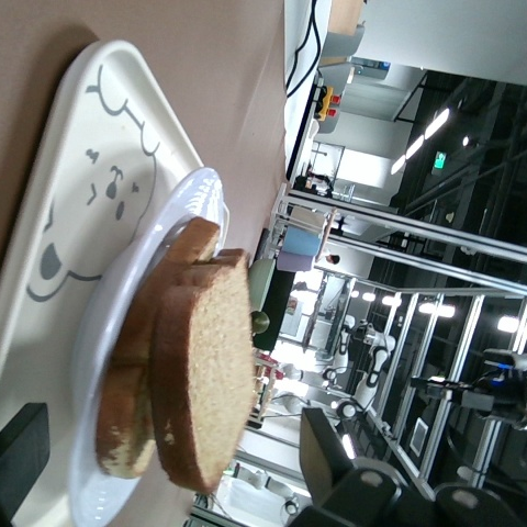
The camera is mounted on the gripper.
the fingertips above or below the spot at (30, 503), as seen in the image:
above
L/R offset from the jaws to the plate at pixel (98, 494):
left 4.6 cm
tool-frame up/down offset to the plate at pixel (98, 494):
down 6.4 cm
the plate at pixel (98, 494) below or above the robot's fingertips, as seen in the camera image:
below
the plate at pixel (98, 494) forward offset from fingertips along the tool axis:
5.5 cm
